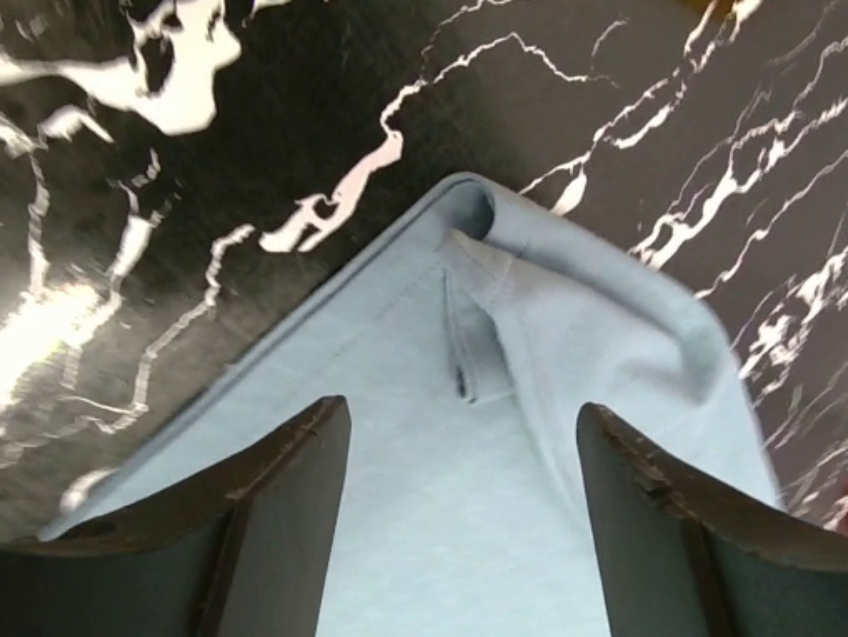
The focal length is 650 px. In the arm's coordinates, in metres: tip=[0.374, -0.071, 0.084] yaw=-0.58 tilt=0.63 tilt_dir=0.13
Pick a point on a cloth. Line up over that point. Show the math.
Cloth: pixel (537, 332)
Going straight down, the gripper lands at: (351, 304)
Offset right in the image ≈ 0.057 m
Offset up in the image ≈ -0.013 m
Image right, in the arm's axes = (cos(yaw), sin(yaw)) = (cos(-0.58), sin(-0.58)) = (0.836, -0.548)
Image up, in the arm's axes = (-sin(yaw), cos(yaw)) = (0.548, 0.836)
Move = offset right * image right + offset up * image up = 0.057 * (0.836, -0.548) + (-0.013) * (0.548, 0.836) = (0.041, -0.042) m
Target = tip + move = (0.374, -0.071) + (0.041, -0.042) = (0.415, -0.113) m
Length of the move = sqrt(0.041^2 + (-0.042)^2) = 0.059 m
Lined up to begin with (within 0.02 m)? 0.059 >= 0.02, so no
